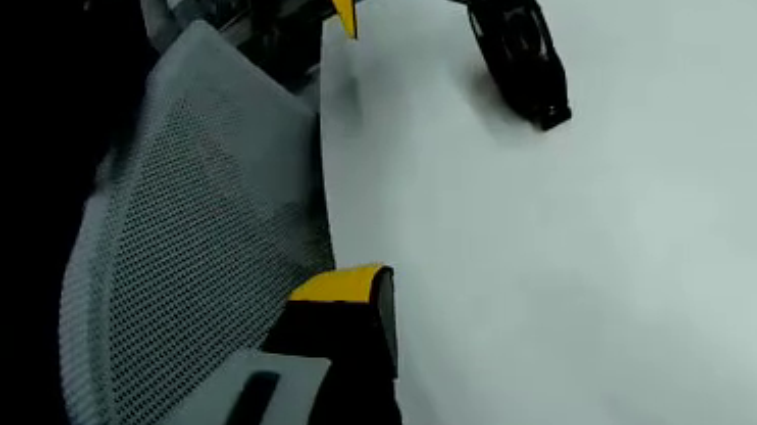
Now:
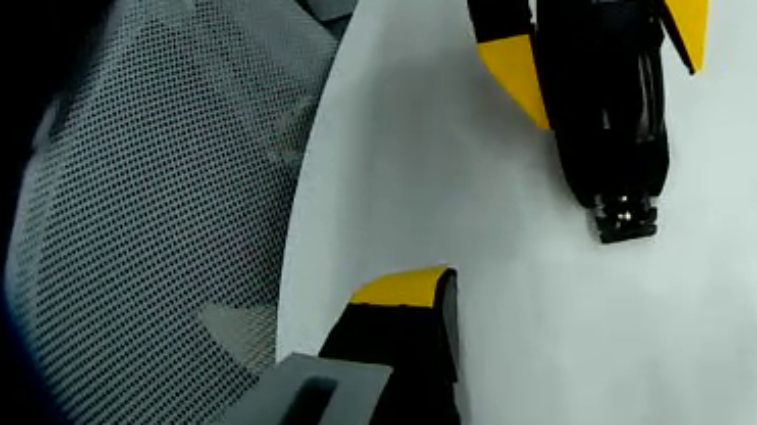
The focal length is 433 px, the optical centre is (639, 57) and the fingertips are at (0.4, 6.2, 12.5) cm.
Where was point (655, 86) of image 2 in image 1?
[544, 27]
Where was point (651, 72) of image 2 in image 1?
[539, 19]
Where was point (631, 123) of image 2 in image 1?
[535, 48]
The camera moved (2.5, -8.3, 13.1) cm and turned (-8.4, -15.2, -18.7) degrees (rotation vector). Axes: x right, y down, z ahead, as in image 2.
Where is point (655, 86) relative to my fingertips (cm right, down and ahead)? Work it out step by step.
Match in image 1: (544, 27)
Lens distortion: small
Without the rotation = (544, 27) rotated by (8.4, 15.2, 18.7) degrees = (683, -47)
Parallax in y = -47 − 86 = -133 px
Pixels from centre = -47 − 57 = -104 px
Depth = (focal length × move down − pixels from centre × move ahead) / parallax = (433 × (-8.3) − (-104) × 13.1) / (-133) = (-3593.9 − (-1362.4)) / (-133) = -2231.5 / (-133) = 16.8 cm
Right of the camera = (x − centre x) × depth / focal length = (655 − 639) × 16.8 / 433 = 0.6 cm
Down from the camera = (y − centre y) × depth / focal length = (86 − 57) × 16.8 / 433 = 1.1 cm
From the fingertips = (right, down, depth) − fingertips = (0.6, 1.1, 16.8) − (0.4, 6.2, 12.5) = (0.2, -5.1, 4.3) cm
Would the fingertips close on that exact spot? no
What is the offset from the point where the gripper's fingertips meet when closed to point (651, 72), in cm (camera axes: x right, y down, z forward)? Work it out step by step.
Match in image 1: (539, 19)
Lens distortion: small
Without the rotation = (539, 19) rotated by (8.4, 15.2, 18.7) degrees = (681, -56)
Parallax in y = -56 − 72 = -128 px
Pixels from centre = -56 − 57 = -113 px
Depth = (focal length × move down − pixels from centre × move ahead) / parallax = (433 × (-8.3) − (-113) × 13.1) / (-128) = (-3593.9 − (-1480.3)) / (-128) = -2113.6 / (-128) = 16.5 cm
Right of the camera = (x − centre x) × depth / focal length = (651 − 639) × 16.5 / 433 = 0.5 cm
Down from the camera = (y − centre y) × depth / focal length = (72 − 57) × 16.5 / 433 = 0.6 cm
From the fingertips = (right, down, depth) − fingertips = (0.5, 0.6, 16.5) − (0.4, 6.2, 12.5) = (0.1, -5.6, 4.0) cm
Would the fingertips close on that exact spot? no
